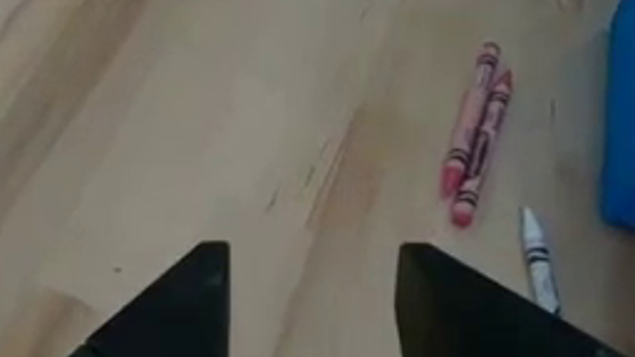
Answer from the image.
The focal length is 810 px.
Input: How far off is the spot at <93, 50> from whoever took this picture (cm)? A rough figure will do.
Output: 36 cm
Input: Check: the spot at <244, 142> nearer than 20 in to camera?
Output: yes
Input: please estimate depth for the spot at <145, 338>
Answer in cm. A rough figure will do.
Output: 7 cm
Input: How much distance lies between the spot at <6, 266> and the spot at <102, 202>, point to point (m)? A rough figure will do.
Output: 0.05 m
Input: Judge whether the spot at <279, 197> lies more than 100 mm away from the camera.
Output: yes
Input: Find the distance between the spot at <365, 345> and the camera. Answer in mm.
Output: 314 mm
